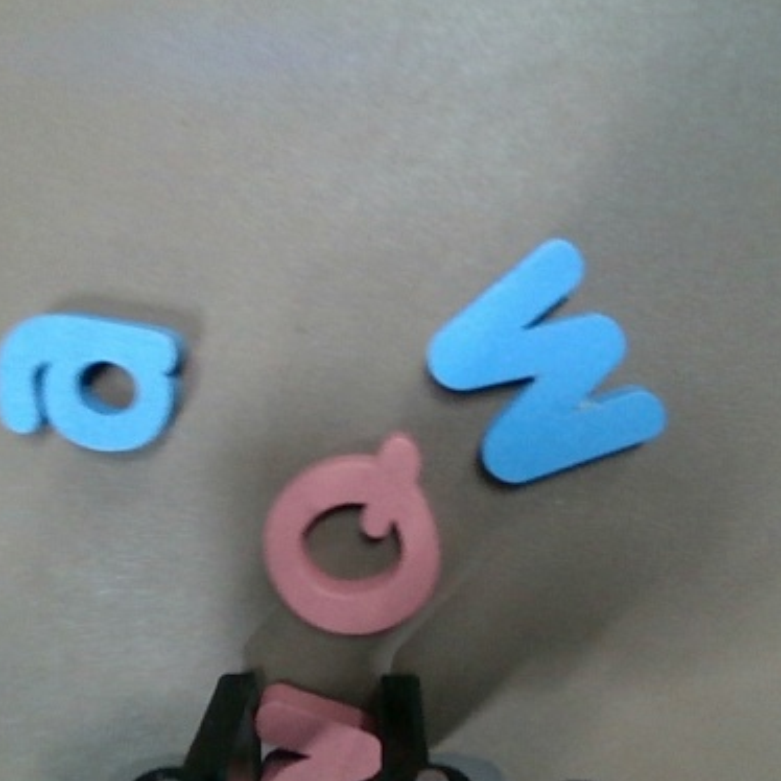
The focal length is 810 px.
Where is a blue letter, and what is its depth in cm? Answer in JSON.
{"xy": [556, 427], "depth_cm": 14.2}
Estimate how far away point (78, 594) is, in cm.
16.1
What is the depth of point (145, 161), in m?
0.15
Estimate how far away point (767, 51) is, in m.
0.14
